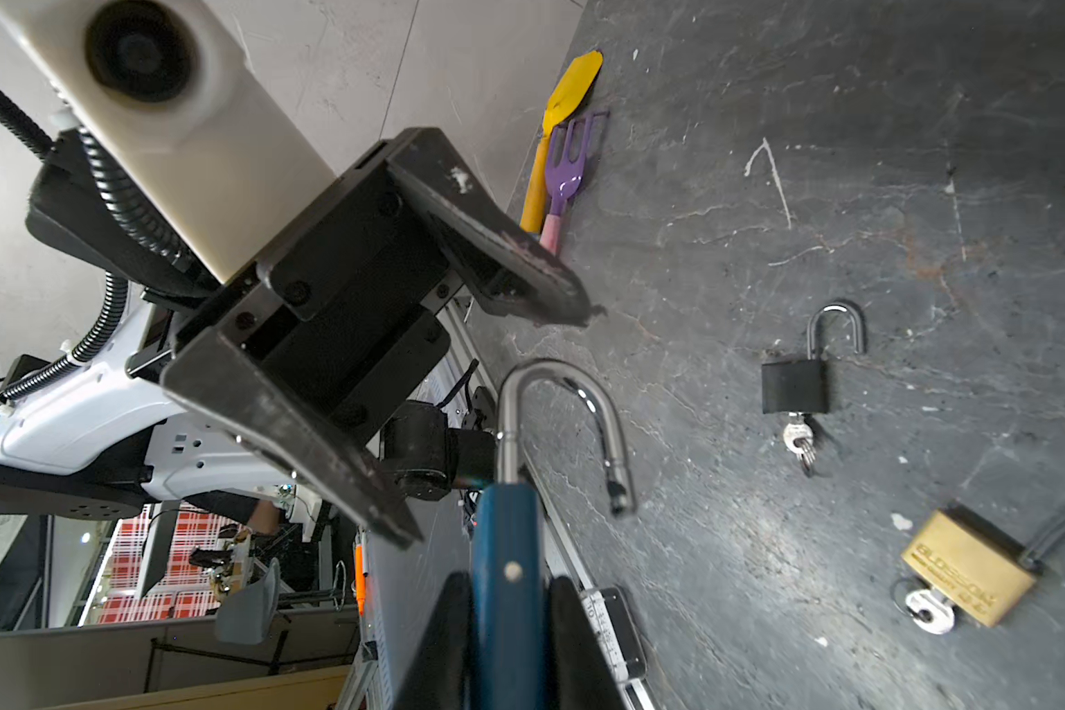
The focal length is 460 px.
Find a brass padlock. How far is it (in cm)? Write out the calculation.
Position in the image: (978, 576)
Edges: (946, 596), (989, 540)
Size in the image = sqrt((989 - 946)^2 + (596 - 540)^2) = 71 px
Real size ≈ 2.8 cm
Depth = focal length * real size / size in the image = 460 * 2.8 / 71 = 18.1 cm
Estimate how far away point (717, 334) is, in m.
0.326
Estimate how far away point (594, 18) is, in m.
0.540
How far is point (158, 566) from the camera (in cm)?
87.9
